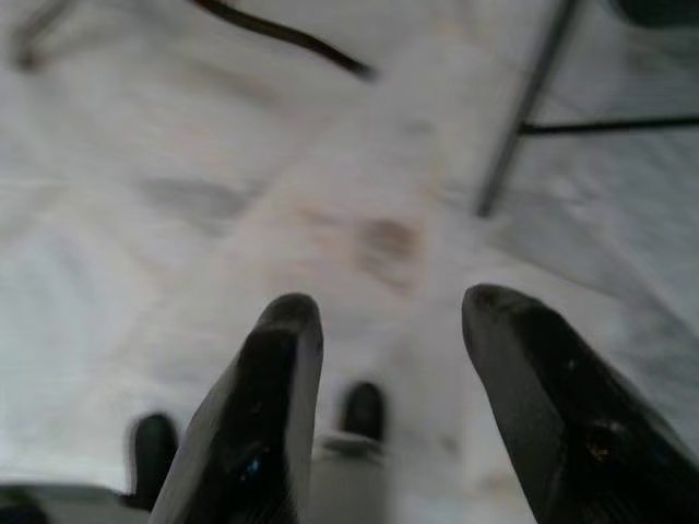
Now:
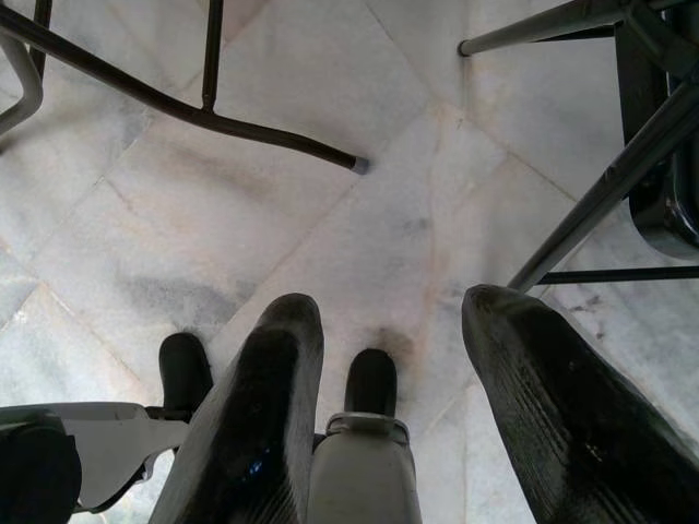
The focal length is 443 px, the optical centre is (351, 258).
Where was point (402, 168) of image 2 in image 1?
[403, 80]
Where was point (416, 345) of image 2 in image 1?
[418, 231]
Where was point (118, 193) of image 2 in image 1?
[141, 102]
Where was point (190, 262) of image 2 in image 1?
[206, 160]
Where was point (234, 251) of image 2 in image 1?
[248, 150]
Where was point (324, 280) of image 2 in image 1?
[332, 174]
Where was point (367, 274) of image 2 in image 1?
[372, 169]
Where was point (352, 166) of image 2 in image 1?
[358, 74]
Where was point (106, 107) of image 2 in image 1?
[134, 30]
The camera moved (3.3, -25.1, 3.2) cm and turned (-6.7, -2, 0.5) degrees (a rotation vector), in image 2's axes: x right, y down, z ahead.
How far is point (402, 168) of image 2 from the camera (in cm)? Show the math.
In image 1: (403, 80)
Lens distortion: small
Without the rotation = (403, 80) rotated by (6.7, 2, -0.5) degrees = (420, 15)
Disparity in y = 15 − 168 = -153 px
Pixels from centre = 15 − 258 = -243 px
Depth = (focal length × move down − pixels from centre × move ahead) / disparity = (443 × (-25.1) − (-243) × 3.2) / (-153) = (-11119.3 − (-777.6)) / (-153) = -10341.7 / (-153) = 67.6 cm
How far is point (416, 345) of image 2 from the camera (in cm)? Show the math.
In image 1: (418, 231)
Lens distortion: small
Without the rotation = (418, 231) rotated by (6.7, 2, -0.5) degrees = (435, 177)
Disparity in y = 177 − 345 = -168 px
Pixels from centre = 177 − 258 = -81 px
Depth = (focal length × move down − pixels from centre × move ahead) / disparity = (443 × (-25.1) − (-81) × 3.2) / (-168) = (-11119.3 − (-259.2)) / (-168) = -10860.1 / (-168) = 64.6 cm
